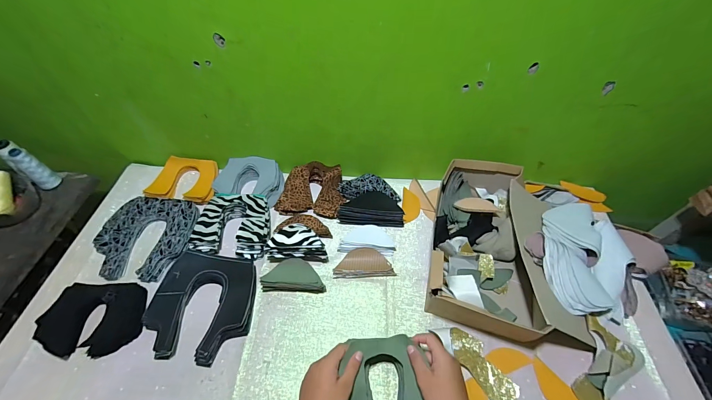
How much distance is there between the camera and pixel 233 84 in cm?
58.9

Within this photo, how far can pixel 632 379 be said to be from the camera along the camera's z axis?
0.502 metres

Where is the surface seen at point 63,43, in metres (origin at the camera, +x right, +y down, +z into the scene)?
(-0.524, -0.281, 0.539)

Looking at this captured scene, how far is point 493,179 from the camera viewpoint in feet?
2.314

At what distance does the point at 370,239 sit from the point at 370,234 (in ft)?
0.040

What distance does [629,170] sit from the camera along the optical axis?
0.697m

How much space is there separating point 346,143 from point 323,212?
0.168 meters

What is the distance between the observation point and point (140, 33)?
0.515m

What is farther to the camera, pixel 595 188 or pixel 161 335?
pixel 595 188

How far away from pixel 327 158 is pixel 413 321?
41.7cm

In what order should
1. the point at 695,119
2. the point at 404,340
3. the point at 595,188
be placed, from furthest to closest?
the point at 595,188 → the point at 695,119 → the point at 404,340

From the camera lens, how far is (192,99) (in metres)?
0.622

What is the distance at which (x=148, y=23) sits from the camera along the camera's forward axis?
0.506 metres

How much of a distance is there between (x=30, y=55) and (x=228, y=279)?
569 mm

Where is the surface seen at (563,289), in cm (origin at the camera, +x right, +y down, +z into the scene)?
(36.8, 15.8, 53.2)

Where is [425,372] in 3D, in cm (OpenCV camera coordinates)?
(10.0, 24.7, 43.2)

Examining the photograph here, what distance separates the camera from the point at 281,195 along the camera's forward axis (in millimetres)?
732

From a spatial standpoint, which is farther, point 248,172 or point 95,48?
point 248,172

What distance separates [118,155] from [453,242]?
877 millimetres

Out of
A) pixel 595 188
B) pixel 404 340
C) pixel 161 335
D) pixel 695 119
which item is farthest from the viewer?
pixel 595 188

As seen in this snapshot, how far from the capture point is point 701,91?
534 mm

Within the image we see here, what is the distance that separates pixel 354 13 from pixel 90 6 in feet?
1.392

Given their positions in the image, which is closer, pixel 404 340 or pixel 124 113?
pixel 404 340
